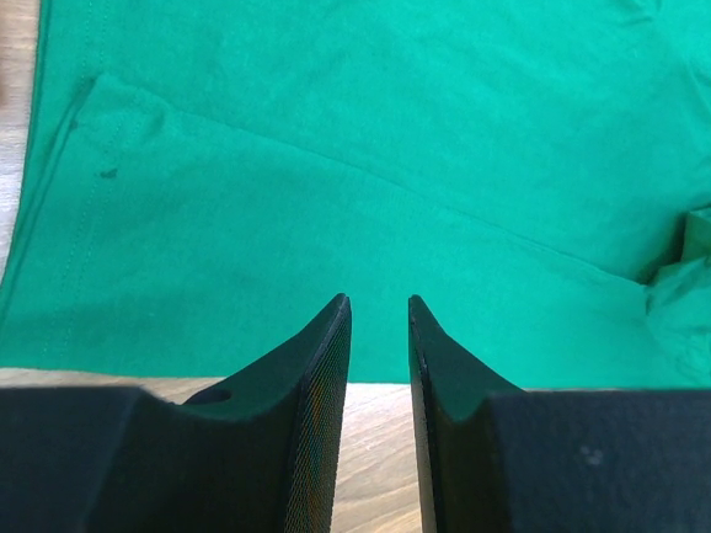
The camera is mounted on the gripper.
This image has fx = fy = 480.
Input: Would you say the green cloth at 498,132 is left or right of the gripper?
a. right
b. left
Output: a
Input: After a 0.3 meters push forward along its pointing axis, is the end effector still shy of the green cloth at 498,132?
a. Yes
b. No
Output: b
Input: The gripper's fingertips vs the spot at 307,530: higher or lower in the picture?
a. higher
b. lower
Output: a
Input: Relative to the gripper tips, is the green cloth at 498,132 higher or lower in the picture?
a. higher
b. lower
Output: a
